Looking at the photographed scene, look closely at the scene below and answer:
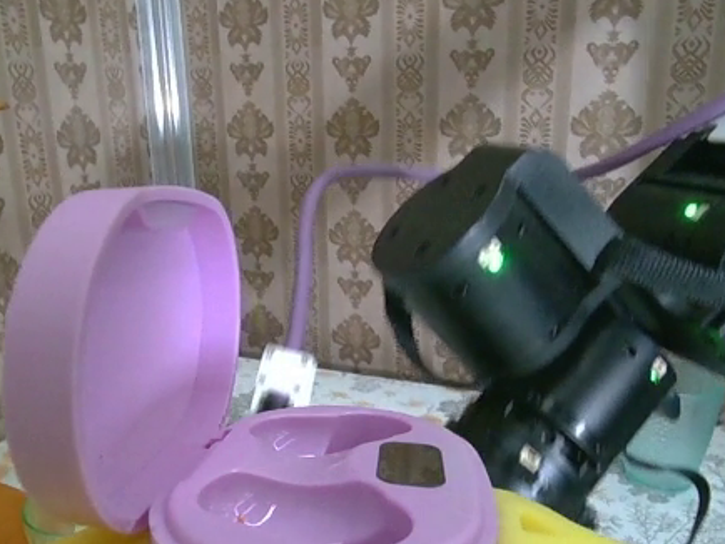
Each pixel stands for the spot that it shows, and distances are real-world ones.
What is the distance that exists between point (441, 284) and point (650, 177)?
0.130m

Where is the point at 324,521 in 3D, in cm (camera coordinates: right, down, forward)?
(-0.4, 3.0, 7.6)

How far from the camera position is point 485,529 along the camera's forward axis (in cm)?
6.9

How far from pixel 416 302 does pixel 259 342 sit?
28.39 inches

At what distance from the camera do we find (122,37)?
798 millimetres

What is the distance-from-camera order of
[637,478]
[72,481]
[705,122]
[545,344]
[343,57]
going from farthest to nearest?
[343,57]
[637,478]
[705,122]
[545,344]
[72,481]

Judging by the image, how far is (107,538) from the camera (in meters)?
0.073

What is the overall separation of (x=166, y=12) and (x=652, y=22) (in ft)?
1.849

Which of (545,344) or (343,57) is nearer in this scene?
(545,344)

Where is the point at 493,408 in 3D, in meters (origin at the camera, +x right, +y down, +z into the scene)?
(0.049, 0.052, 0.248)

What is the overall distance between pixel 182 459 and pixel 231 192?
2.667 feet

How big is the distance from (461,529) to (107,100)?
2.680 feet

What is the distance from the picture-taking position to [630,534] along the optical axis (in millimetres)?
501

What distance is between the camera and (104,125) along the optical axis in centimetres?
77.6

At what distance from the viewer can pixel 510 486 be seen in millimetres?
226

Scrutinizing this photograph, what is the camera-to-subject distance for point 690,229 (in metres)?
0.247

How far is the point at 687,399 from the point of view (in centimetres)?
52.1

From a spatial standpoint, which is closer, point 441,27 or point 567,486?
point 567,486

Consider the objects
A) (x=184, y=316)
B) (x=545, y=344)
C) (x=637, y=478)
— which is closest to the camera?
(x=184, y=316)

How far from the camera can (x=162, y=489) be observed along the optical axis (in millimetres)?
75

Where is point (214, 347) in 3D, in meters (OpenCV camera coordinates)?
(-0.024, 0.012, 0.102)

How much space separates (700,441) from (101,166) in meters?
0.692

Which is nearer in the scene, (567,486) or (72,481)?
(72,481)
